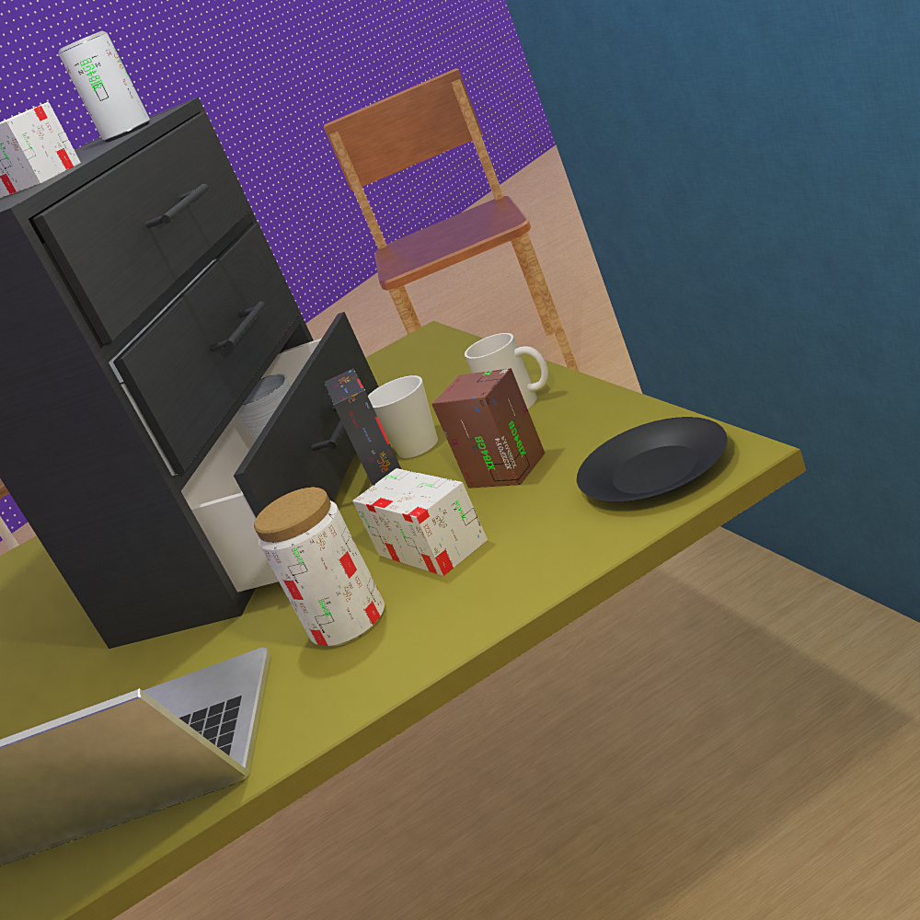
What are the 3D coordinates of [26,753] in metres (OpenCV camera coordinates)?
(-0.352, 0.238, 0.919)

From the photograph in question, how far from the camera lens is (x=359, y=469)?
1569 millimetres

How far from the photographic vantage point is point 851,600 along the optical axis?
192.3 cm

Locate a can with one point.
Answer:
[104, 86]

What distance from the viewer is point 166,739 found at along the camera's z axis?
3.119ft

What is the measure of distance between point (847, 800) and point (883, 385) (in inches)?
22.74

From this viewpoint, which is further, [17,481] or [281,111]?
[281,111]

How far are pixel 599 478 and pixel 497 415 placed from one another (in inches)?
5.63

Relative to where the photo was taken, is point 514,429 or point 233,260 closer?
point 514,429

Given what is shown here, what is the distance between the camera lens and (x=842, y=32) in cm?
131.8

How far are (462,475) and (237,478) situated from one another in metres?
0.301

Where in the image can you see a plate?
[651, 459]

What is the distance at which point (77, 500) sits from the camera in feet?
4.190

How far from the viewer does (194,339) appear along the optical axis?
1.367m

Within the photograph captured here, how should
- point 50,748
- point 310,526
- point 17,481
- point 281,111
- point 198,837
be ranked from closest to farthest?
point 50,748
point 198,837
point 310,526
point 17,481
point 281,111

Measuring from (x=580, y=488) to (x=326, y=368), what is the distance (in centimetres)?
47.3

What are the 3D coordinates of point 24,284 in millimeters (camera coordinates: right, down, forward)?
(-444, -179, 1155)

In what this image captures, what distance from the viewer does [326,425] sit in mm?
1505

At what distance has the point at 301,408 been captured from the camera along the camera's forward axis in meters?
1.446
